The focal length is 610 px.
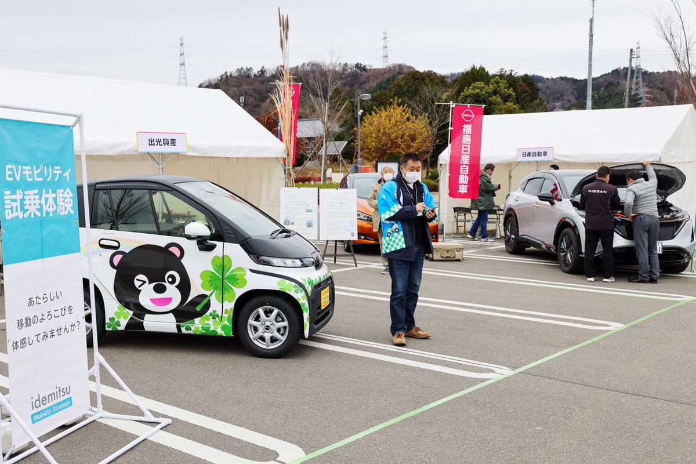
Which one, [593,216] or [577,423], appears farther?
[593,216]

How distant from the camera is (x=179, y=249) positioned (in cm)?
581

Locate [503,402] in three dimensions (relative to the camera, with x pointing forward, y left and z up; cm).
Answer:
(470, -119, -131)

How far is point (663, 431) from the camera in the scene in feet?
13.6

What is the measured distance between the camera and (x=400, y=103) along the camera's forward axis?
2078 inches

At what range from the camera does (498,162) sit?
16.5 metres

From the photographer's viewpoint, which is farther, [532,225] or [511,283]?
[532,225]

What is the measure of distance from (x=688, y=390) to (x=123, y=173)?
13527 millimetres

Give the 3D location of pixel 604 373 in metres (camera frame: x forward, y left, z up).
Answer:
(5.40, -2.26, -1.24)

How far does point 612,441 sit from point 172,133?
11.5 meters

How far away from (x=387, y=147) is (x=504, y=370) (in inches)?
1654

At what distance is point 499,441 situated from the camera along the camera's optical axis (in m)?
4.00

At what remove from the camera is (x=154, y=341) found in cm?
646

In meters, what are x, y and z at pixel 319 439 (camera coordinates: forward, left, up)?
(4.04, 0.18, -1.37)

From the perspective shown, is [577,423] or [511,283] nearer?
[577,423]

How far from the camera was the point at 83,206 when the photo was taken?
629 cm

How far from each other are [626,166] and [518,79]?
174ft

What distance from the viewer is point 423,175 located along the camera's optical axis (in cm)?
4684

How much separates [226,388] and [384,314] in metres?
3.14

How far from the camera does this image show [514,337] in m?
6.63

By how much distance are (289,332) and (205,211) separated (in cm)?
142

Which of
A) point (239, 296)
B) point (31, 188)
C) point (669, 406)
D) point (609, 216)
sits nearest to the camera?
point (31, 188)

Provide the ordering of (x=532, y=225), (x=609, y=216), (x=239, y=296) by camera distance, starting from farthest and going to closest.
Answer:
(x=532, y=225), (x=609, y=216), (x=239, y=296)
